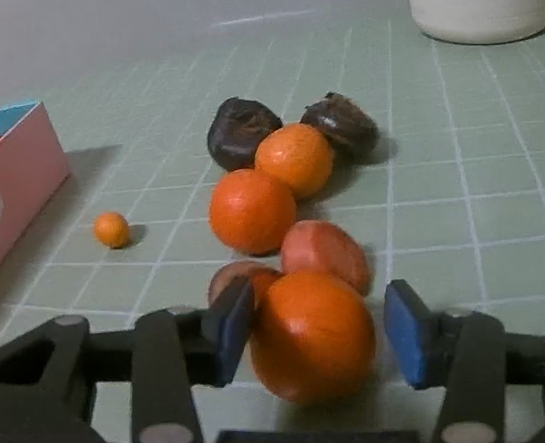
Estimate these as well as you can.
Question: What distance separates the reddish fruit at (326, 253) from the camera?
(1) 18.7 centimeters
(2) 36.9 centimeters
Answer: (1) 18.7 centimeters

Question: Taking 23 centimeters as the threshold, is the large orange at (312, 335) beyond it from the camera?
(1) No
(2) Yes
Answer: (1) No

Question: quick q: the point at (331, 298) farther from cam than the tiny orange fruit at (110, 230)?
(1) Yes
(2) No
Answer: (2) No

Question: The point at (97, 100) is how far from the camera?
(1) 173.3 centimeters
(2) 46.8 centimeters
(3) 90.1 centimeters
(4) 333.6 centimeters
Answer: (2) 46.8 centimeters

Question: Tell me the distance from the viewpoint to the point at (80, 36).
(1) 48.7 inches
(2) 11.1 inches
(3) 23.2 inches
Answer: (3) 23.2 inches

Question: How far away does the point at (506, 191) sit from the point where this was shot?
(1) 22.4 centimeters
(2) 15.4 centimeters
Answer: (1) 22.4 centimeters

